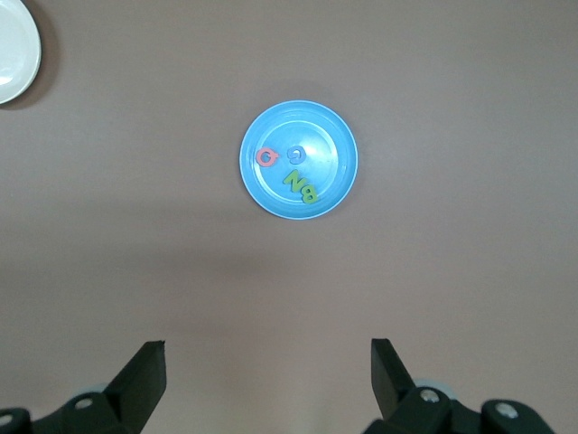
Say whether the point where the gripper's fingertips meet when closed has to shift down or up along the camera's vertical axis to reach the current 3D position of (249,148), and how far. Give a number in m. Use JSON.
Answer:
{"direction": "up", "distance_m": 0.178}

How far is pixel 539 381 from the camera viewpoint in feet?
2.17

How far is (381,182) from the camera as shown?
24.11 inches

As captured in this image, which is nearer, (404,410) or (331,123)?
(404,410)

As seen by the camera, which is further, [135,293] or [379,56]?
[135,293]

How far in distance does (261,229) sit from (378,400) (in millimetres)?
502

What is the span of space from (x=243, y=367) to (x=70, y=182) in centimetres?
46.4

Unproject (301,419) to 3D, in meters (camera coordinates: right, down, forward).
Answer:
(0.020, 0.395, 0.681)

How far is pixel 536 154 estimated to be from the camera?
60.2 cm

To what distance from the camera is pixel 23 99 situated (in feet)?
1.97

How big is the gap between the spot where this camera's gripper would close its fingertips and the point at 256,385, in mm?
574

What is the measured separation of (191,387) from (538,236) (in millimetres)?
706

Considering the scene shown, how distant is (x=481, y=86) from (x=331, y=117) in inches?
10.29

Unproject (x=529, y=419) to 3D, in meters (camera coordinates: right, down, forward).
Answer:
(0.063, 0.053, 0.091)

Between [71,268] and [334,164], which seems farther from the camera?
[71,268]

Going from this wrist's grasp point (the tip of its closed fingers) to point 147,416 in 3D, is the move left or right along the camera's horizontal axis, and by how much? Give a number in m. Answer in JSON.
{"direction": "left", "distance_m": 0.042}

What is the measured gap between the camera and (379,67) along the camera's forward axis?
58.5 centimetres

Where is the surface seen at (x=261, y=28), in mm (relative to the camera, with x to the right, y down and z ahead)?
(-49, -316, 578)

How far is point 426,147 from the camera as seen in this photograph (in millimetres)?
603

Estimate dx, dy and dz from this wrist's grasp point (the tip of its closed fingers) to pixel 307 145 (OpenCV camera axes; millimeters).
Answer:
(39, -185, 435)

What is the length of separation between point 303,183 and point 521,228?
399 millimetres

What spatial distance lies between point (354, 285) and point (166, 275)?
1.132ft

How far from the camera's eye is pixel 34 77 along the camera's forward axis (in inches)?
23.31

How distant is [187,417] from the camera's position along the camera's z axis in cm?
68.3

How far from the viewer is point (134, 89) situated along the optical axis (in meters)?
0.59

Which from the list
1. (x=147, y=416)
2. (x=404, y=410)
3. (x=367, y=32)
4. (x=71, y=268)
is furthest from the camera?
(x=71, y=268)

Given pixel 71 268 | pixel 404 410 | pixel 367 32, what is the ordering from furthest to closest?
pixel 71 268
pixel 367 32
pixel 404 410
